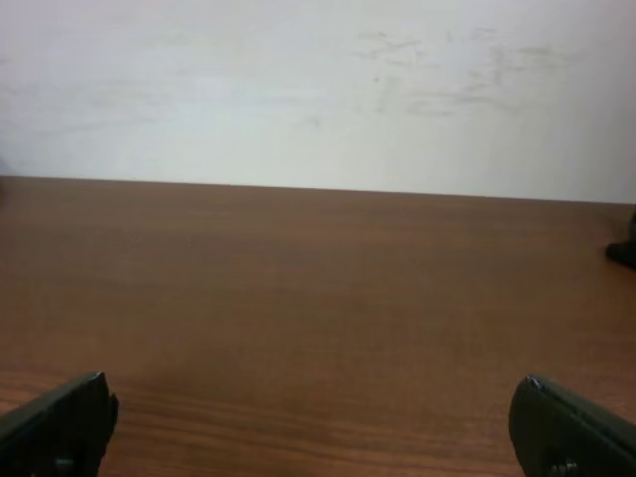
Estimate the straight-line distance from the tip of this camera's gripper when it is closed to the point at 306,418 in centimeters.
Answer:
21.4

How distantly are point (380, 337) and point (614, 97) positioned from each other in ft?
1.420

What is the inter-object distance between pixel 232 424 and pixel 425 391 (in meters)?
0.138

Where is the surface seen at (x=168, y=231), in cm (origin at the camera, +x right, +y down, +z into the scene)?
(-18.1, -0.9, 51.9)

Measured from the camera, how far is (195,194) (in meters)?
0.615

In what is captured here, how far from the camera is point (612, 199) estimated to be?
586mm

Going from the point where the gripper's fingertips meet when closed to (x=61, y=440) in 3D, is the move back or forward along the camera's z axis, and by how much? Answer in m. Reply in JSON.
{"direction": "back", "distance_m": 0.020}

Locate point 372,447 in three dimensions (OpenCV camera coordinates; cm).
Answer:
(3.5, 13.2, 27.2)

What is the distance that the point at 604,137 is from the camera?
549mm

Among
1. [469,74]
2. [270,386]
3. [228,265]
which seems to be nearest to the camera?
[270,386]

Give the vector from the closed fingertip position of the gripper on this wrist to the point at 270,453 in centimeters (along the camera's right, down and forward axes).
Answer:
(-2.8, 10.0, 17.2)

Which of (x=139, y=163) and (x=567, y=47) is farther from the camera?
(x=139, y=163)

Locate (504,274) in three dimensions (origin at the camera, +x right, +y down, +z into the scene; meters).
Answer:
(0.189, 0.037, 0.439)

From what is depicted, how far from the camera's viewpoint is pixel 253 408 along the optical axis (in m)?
0.296

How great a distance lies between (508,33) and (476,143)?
0.134 m

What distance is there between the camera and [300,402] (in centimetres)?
30.1

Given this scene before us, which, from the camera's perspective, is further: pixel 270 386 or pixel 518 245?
pixel 518 245

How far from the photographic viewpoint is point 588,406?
76mm

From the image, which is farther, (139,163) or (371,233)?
(139,163)

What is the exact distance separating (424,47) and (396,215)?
20.8cm

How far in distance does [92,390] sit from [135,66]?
0.587 meters

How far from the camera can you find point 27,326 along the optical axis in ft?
1.208

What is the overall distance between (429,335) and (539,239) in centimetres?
23.3

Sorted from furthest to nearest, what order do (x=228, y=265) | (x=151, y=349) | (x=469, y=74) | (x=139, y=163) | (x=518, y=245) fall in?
(x=139, y=163)
(x=469, y=74)
(x=518, y=245)
(x=228, y=265)
(x=151, y=349)

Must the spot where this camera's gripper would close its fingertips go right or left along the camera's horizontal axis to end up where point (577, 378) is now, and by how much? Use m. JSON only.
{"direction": "right", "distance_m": 0.195}

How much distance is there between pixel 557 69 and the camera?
51.7 centimetres

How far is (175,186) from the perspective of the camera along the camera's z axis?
0.639 metres
